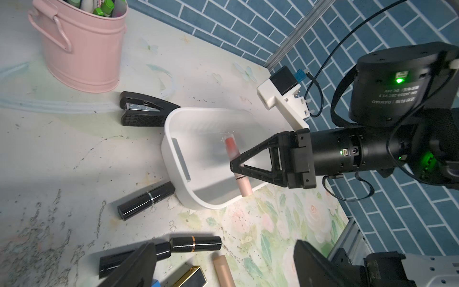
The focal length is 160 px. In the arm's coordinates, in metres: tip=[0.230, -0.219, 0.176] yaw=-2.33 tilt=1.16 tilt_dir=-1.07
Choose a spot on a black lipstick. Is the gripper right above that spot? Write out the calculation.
Black lipstick: at (146, 198)
Where the gripper would land: (148, 257)
Error right in the image ≈ -0.023 m
Error up in the image ≈ 0.065 m
Image right, in the arm's axes = (cos(yaw), sin(yaw)) = (cos(-2.33), sin(-2.33)) = (-0.688, -0.725)
Image up, in the arm's axes = (-sin(yaw), cos(yaw)) = (0.725, -0.688)
Move = error right × image right + error up × image up = -0.023 × (-0.688, -0.725) + 0.065 × (0.725, -0.688) = (0.063, -0.028) m
New position = tip + move = (0.230, -0.219) + (0.063, -0.028) = (0.293, -0.247) m
Length of the move = √(0.063² + (-0.028)²) = 0.069 m
Lined up (within 0.02 m)? 0.069 ≥ 0.02, so no
